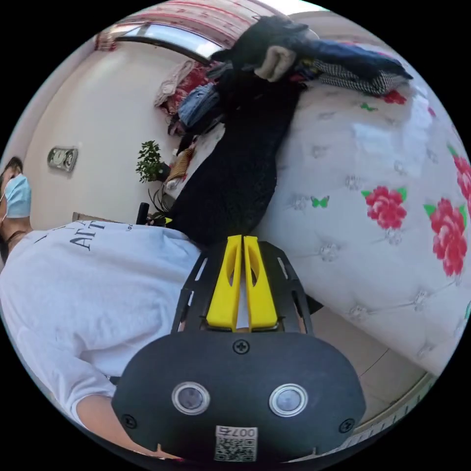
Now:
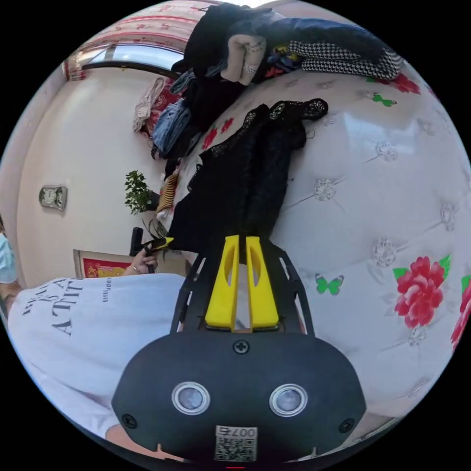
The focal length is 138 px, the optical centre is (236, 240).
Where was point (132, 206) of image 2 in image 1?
[142, 174]
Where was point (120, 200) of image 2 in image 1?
[130, 168]
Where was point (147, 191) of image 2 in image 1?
[160, 161]
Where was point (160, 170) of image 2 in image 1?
[173, 146]
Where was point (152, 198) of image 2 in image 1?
[164, 169]
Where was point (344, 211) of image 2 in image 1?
[330, 163]
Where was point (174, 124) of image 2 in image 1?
[203, 103]
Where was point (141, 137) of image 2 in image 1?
[160, 112]
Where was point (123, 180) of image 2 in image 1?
[139, 148]
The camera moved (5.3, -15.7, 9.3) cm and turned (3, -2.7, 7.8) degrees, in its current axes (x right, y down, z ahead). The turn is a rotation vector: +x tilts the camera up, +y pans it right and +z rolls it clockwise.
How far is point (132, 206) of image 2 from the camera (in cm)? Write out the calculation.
Match in image 1: (142, 174)
Lens distortion: too large to triangulate
Estimated depth ≈ 119.0 cm
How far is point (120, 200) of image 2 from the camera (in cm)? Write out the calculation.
Match in image 1: (130, 168)
Lens distortion: too large to triangulate
Estimated depth ≈ 135.0 cm
